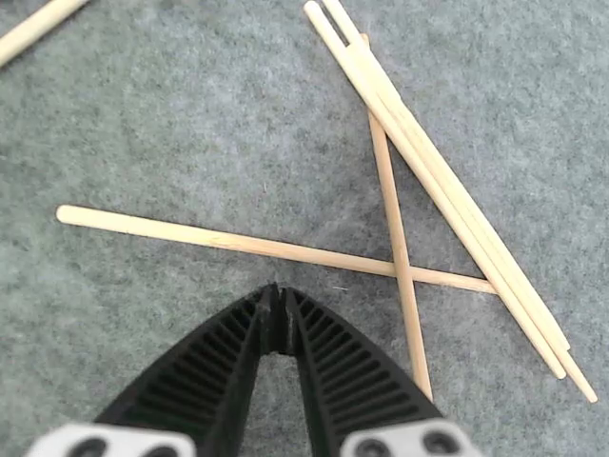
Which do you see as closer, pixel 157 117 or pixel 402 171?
pixel 157 117

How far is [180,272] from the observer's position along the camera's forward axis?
5.70 inches

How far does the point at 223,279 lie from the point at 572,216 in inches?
7.22

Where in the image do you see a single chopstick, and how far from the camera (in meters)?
(258, 247), 0.154 meters

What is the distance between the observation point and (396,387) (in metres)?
0.09

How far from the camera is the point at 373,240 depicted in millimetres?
175

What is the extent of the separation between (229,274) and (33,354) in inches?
2.42

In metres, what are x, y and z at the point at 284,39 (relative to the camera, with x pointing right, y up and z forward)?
(-0.012, 0.077, 0.176)

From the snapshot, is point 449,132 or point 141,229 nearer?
point 141,229

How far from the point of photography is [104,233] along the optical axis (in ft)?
0.45

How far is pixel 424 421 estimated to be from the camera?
0.08m

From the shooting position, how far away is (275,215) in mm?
162

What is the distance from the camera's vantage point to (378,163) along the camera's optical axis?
0.18 meters

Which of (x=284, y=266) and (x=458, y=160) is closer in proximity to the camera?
(x=284, y=266)

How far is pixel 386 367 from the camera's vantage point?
0.10m

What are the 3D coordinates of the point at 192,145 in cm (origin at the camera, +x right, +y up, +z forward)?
(-4.4, 3.0, 15.4)

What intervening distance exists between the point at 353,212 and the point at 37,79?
11.9 centimetres

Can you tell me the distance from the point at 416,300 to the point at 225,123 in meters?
0.10
